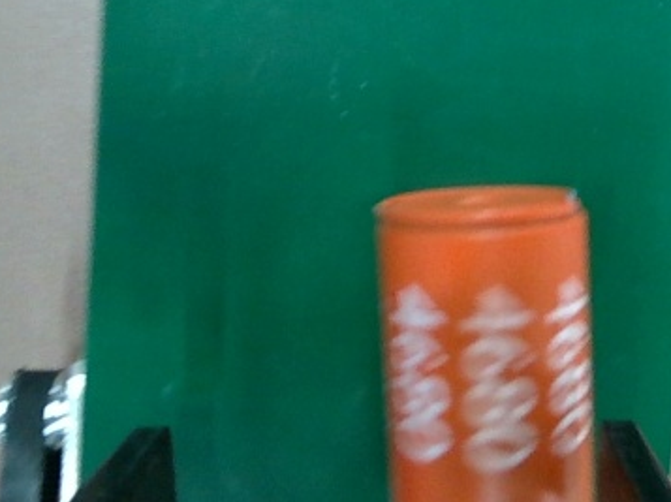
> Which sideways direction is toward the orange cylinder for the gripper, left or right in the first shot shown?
right
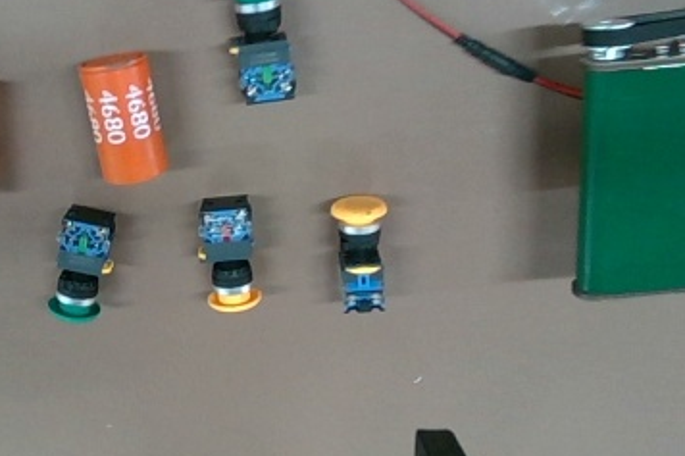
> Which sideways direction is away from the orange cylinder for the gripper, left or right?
right
